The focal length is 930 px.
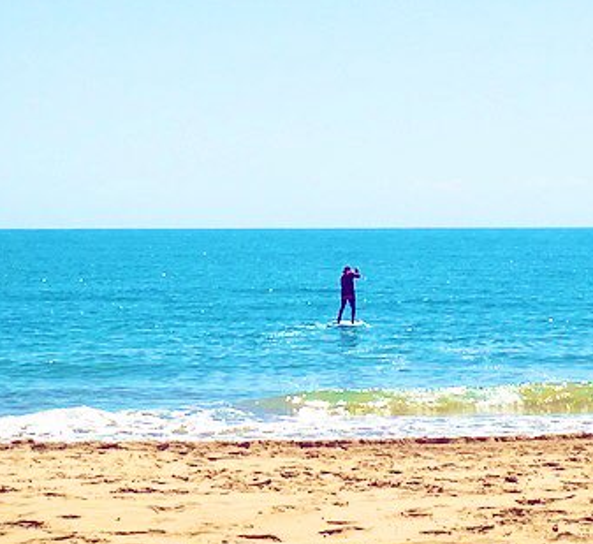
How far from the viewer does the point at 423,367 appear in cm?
2459

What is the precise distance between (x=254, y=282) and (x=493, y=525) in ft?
191

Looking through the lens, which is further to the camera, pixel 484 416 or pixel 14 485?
pixel 484 416

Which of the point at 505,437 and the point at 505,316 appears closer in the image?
the point at 505,437

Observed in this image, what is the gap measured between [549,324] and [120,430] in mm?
23667

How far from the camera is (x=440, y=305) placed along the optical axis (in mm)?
45865

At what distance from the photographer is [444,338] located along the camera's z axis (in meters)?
31.3

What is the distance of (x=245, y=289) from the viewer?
2312 inches

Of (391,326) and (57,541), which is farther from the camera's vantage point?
(391,326)

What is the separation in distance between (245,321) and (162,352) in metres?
10.4

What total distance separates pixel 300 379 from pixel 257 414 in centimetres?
476

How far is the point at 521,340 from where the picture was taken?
3038 centimetres

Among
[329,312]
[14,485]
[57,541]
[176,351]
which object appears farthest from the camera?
[329,312]

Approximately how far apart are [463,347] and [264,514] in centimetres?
2138

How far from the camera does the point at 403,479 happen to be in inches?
395

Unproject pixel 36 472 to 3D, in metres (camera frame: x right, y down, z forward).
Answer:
(-2.85, 2.19, 10.63)

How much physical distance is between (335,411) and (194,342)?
13.0 m

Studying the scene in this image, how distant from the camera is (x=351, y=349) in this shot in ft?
92.3

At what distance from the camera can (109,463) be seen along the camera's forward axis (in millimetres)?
11230

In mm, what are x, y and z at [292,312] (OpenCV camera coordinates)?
(-131, 1824, 42521)

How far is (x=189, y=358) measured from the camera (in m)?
26.2

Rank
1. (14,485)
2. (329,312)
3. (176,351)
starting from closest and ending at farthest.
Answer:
(14,485), (176,351), (329,312)

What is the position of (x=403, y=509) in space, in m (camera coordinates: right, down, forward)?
(0.97, 2.11, 8.45)
